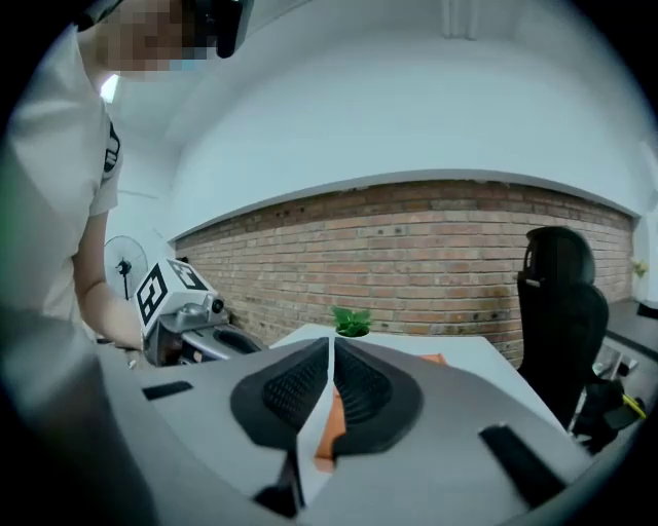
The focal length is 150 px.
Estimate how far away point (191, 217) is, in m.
1.307
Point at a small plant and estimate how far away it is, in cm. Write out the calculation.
Location: (351, 324)
Endpoints: (334, 322), (370, 322)
Span in the image = 370 - 334 = 36 px
Real span: about 11.0 cm
Distance = focal length * real span / span in the image = 150 * 11.0 / 36 = 45.8 cm
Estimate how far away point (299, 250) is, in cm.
92.7
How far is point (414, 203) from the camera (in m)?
0.677
